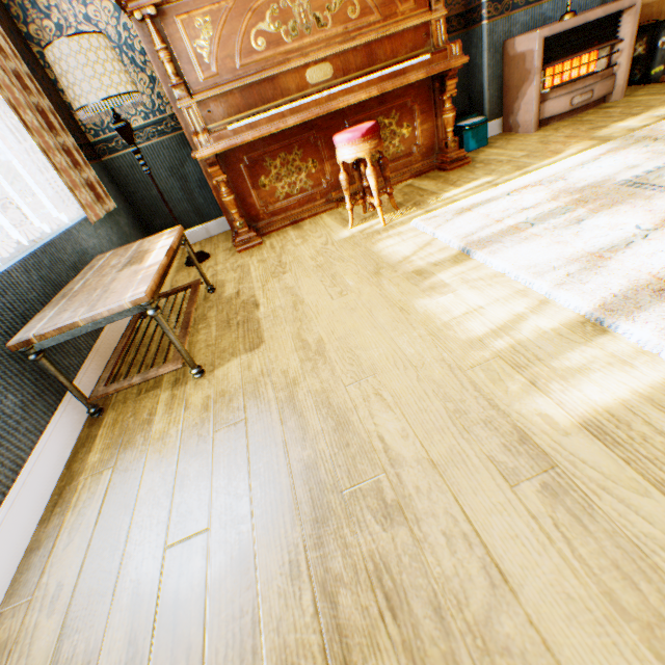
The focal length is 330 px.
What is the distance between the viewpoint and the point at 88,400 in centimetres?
172

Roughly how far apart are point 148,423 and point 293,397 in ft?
2.52

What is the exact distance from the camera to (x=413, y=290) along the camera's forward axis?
1919mm

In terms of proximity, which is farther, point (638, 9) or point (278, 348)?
point (638, 9)

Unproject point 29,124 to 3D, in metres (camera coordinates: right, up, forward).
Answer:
(-2.08, 1.43, 2.29)

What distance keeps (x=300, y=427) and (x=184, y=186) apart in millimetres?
3615

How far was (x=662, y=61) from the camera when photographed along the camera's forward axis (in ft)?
12.3

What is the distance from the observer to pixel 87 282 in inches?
75.7

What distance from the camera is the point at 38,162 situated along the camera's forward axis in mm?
2613

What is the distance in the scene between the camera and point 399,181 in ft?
12.0

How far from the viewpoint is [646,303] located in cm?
130

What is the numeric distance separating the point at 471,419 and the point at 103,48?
349cm

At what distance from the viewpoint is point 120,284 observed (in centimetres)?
171

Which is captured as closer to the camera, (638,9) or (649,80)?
(638,9)

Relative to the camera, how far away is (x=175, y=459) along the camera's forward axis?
141cm

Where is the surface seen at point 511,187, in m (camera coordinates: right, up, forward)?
(1.40, 1.13, 2.60)

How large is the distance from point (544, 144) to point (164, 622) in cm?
443

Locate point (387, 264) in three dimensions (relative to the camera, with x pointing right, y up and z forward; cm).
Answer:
(37, 46, 226)

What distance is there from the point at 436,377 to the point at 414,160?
310 cm

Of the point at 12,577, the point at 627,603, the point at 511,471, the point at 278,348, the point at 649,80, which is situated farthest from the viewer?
the point at 649,80

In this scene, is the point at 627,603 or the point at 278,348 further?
the point at 278,348

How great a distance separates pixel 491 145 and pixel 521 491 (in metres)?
4.10

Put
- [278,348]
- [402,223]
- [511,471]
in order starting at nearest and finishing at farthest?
1. [511,471]
2. [278,348]
3. [402,223]
